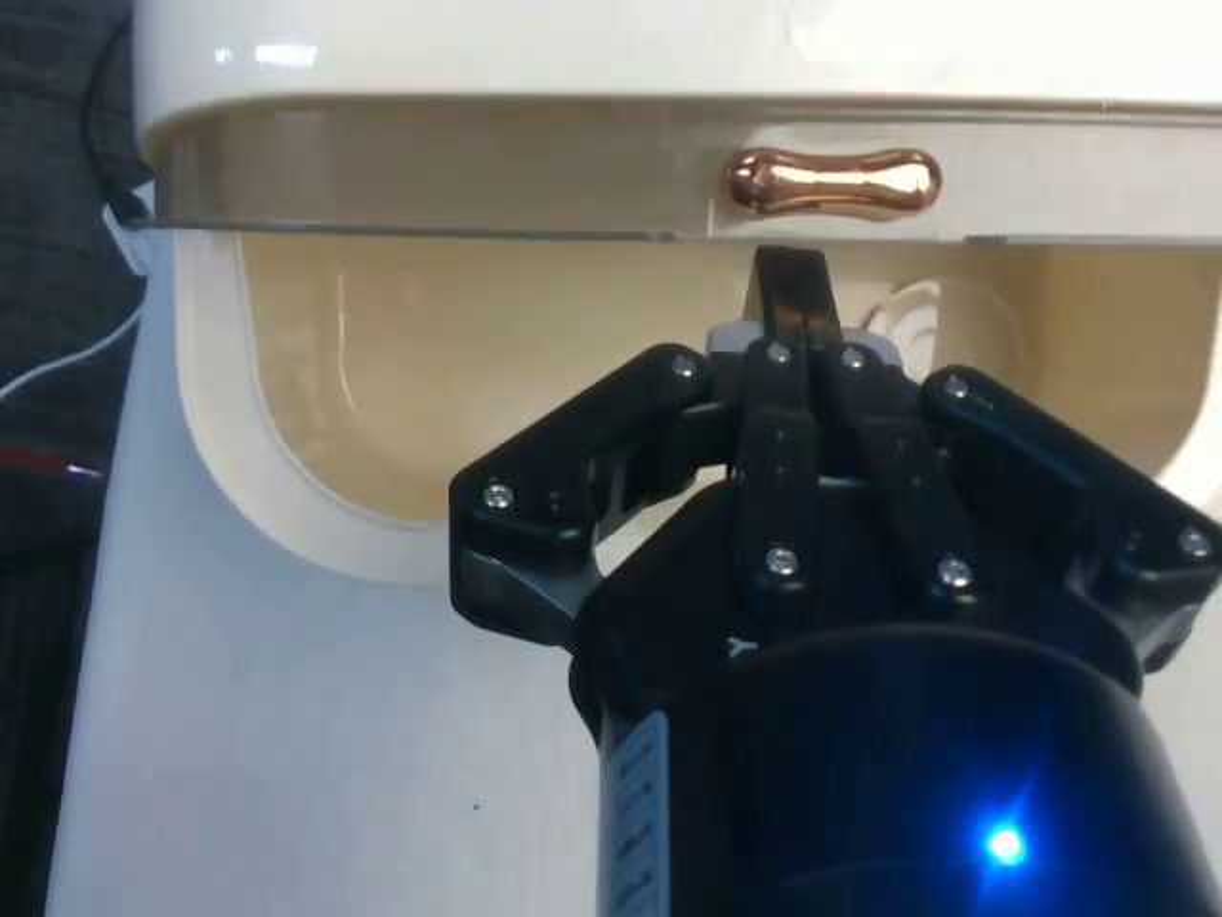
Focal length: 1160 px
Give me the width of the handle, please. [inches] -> About 0.5 in, judging by the image.
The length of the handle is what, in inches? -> around 1.8 in
